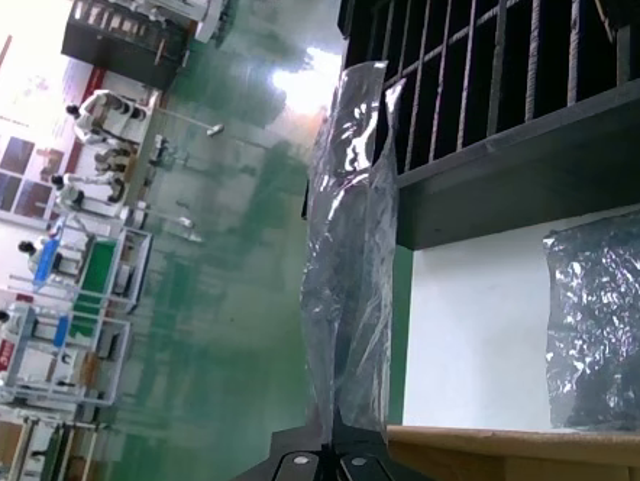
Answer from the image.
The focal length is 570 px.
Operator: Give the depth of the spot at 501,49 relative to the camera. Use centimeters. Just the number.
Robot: 49.1
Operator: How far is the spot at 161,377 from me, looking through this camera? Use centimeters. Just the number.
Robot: 473.0
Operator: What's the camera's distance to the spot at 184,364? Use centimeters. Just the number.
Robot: 425.3
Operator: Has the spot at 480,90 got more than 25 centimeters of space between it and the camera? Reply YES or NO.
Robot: YES
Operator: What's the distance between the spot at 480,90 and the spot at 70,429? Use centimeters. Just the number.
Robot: 630.0
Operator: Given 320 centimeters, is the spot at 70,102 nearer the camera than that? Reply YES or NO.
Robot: NO
